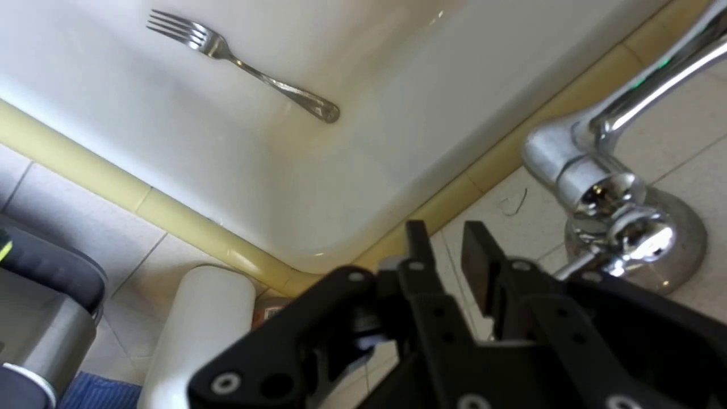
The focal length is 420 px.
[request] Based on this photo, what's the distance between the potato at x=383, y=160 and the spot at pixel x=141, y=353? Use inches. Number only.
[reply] not visible
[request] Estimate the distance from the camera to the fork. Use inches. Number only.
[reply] 18.2
